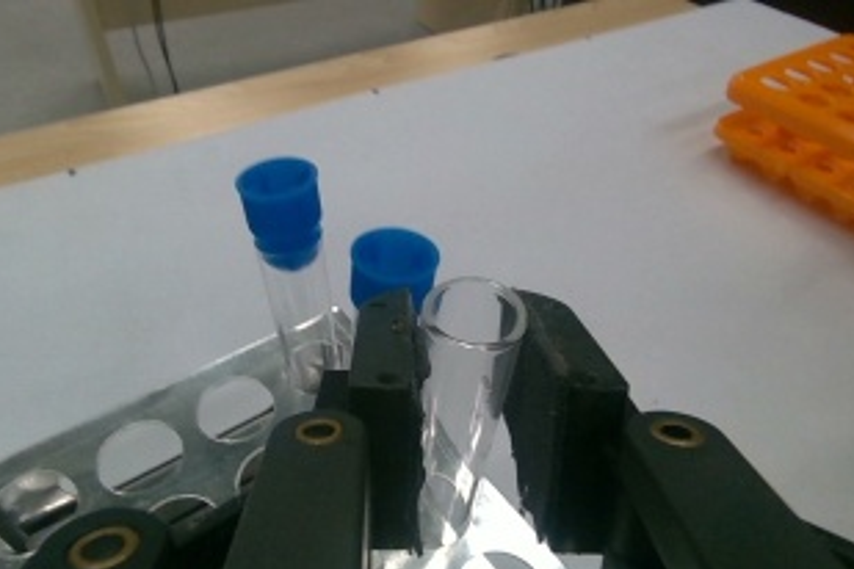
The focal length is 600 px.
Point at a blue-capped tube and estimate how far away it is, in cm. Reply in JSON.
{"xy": [277, 189], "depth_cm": 11.7}
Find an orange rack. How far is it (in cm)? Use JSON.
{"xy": [827, 131], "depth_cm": 30.3}
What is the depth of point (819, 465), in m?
0.223
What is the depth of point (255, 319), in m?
0.266
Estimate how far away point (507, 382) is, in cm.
9.6
